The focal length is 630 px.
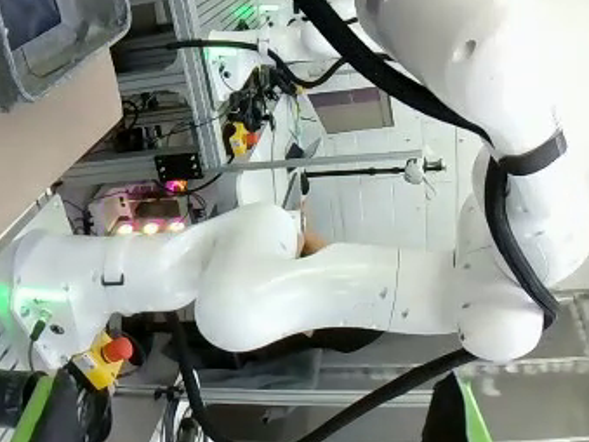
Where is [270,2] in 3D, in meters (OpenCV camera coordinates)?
(-0.090, -0.935, 2.599)

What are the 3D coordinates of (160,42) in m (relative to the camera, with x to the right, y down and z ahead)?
(-0.385, -0.526, 1.775)

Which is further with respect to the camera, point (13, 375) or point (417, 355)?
point (417, 355)

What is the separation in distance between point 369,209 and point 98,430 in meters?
2.637

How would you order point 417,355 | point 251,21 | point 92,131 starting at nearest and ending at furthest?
point 92,131
point 251,21
point 417,355

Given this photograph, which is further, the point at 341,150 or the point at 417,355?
the point at 417,355

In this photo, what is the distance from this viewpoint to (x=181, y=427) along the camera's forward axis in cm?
117.7

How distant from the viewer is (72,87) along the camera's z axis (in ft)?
2.541

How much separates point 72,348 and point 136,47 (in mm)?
1155

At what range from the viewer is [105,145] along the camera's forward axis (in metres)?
2.179

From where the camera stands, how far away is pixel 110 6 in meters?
0.753

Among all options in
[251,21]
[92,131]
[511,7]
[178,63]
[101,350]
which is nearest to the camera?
[511,7]

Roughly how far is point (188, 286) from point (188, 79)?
111.5cm

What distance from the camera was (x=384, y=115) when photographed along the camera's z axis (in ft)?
8.804

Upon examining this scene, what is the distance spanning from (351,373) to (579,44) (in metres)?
2.226

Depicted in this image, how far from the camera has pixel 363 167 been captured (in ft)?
10.089

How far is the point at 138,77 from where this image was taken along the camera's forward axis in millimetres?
1837

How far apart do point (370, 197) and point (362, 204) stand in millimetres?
68

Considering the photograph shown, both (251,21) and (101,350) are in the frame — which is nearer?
(101,350)

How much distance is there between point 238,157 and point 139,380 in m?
0.992

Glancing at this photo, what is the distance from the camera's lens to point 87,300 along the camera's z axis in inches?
32.93

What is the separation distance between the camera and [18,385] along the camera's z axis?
0.745 meters

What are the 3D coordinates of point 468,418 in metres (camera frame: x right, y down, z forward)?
(0.036, 0.040, 0.122)
